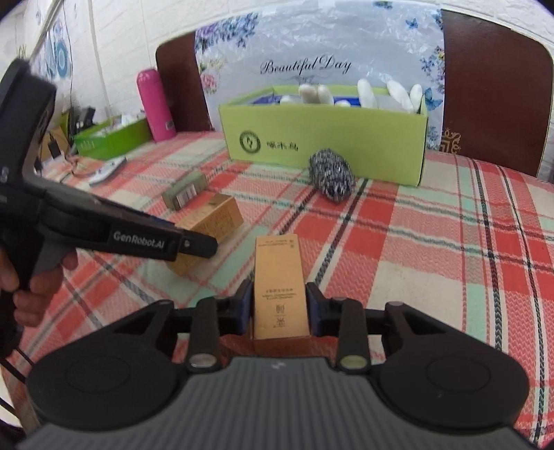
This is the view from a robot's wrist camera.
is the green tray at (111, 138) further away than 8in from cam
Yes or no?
yes

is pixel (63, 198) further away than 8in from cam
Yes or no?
no

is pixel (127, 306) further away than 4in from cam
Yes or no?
yes

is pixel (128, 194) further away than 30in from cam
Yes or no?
no

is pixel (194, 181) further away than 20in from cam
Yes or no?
no

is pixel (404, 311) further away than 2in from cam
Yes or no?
yes

